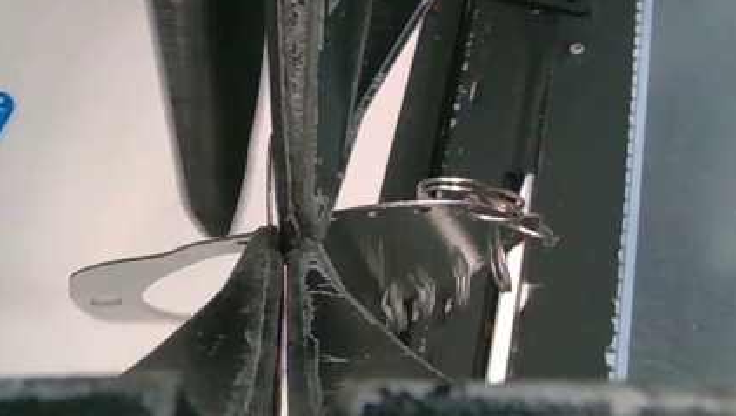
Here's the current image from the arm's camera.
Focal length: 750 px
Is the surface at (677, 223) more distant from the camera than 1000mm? No
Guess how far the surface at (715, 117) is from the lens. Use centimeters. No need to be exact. Around 54cm.
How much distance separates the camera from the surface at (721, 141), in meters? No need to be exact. The surface at (721, 141) sits about 0.53m away.
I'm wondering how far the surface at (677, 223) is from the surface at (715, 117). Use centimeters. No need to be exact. Just about 9cm.
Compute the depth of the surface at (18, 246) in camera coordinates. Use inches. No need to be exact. Its depth is about 17in.
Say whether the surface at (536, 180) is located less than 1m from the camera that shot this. Yes
